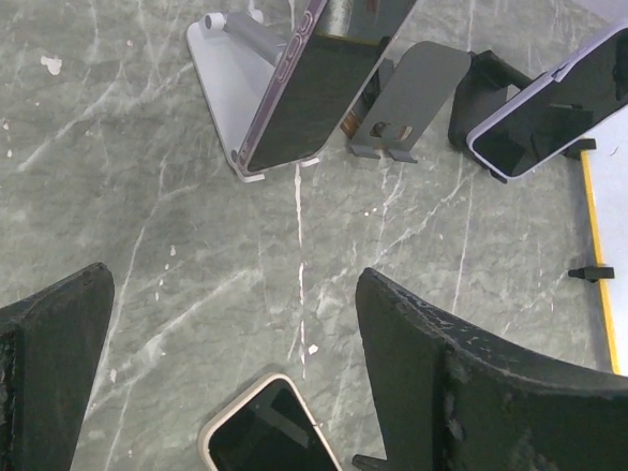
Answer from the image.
- lateral correction for the lilac phone near (621, 65): Right
- forward fingertip travel left to the white stand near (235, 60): 22.3 cm
- gripper advance to level with the lilac phone near (621, 65): 24.8 cm
